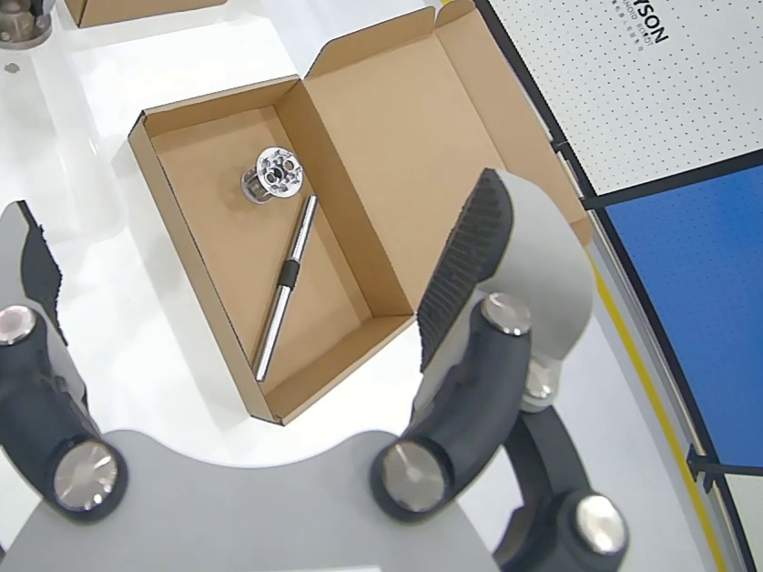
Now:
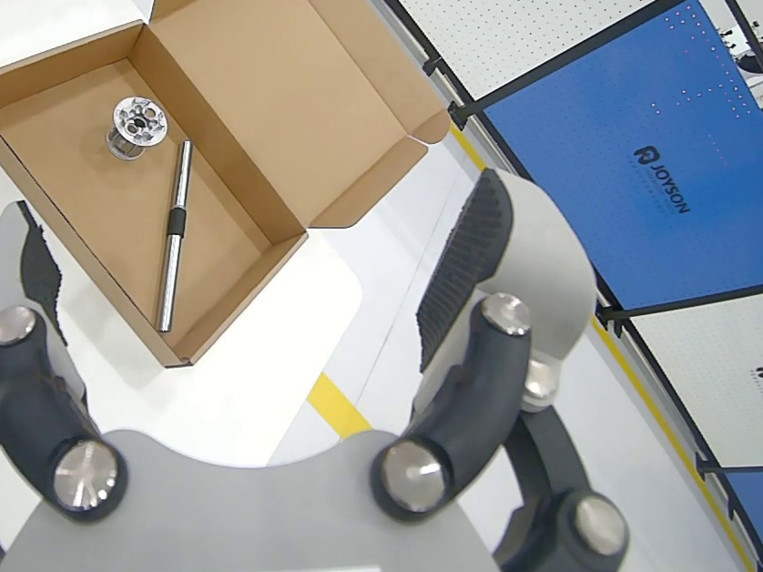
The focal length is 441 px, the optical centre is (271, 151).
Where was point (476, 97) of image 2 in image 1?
[600, 191]
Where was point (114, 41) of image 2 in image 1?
[269, 91]
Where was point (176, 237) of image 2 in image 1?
[286, 288]
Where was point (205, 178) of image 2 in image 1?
[322, 236]
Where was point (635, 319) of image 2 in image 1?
[730, 477]
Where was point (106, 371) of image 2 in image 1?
[198, 406]
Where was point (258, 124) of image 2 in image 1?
[386, 196]
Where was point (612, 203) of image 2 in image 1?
[734, 344]
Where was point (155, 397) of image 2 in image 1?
[237, 444]
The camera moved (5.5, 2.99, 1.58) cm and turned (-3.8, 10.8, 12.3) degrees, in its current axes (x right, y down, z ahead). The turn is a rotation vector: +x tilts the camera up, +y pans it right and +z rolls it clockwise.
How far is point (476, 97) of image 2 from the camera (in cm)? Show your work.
In image 1: (600, 191)
Lens distortion: too large to triangulate
Depth by eye ≈ 196.7 cm
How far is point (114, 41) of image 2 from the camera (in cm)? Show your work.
In image 1: (269, 91)
Lens distortion: small
Without the rotation = (269, 91) rotated by (3.8, -10.8, -12.3) degrees = (168, 70)
Disparity in x = 168 − 114 = 54 px
Pixels from centre = 168 − 271 = -103 px
Depth = (focal length × move right − pixels from centre × move ahead) ÷ disparity = (441 × 5.5 − (-103) × 1.58) ÷ 54 = (2425.5 − (-162.74)) ÷ 54 = 2588.24 ÷ 54 = 47.9 cm
